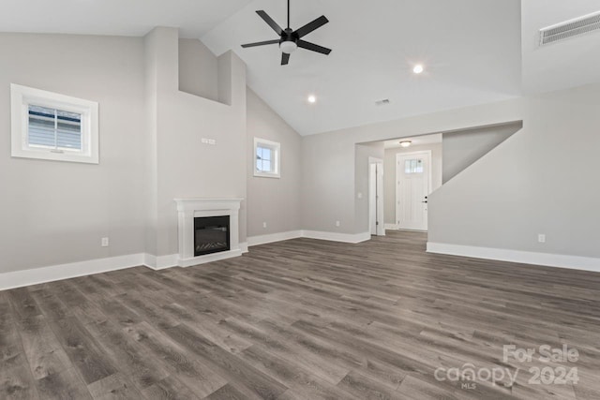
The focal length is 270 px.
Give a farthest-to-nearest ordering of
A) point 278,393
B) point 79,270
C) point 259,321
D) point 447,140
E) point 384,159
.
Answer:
point 384,159, point 447,140, point 79,270, point 259,321, point 278,393

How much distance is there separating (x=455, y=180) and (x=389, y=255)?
1919 mm

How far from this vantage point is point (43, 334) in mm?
2180

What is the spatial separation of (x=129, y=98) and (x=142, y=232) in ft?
7.13

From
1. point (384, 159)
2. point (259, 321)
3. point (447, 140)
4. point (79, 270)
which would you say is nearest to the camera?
point (259, 321)

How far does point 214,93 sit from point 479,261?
19.2ft

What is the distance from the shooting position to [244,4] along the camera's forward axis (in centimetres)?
437

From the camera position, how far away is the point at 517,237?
459cm

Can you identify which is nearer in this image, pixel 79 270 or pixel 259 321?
pixel 259 321

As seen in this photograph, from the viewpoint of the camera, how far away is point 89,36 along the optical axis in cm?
395

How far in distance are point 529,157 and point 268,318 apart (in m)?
4.86

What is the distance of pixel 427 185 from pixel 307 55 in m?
6.06

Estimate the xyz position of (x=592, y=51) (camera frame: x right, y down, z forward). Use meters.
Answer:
(3.76, -1.91, 3.48)

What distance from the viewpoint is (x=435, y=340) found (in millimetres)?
2076

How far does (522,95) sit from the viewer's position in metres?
4.48

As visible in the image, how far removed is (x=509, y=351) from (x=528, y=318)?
30.5 inches

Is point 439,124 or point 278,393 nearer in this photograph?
point 278,393

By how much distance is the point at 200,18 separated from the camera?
14.6ft

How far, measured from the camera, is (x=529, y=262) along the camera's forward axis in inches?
176

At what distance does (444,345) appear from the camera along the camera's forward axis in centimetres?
201

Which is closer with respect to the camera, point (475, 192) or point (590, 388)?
point (590, 388)

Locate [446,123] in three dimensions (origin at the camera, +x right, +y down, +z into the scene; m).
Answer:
(2.81, -1.47, 5.20)

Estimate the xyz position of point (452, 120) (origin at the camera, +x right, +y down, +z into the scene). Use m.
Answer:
(2.88, -1.50, 5.13)
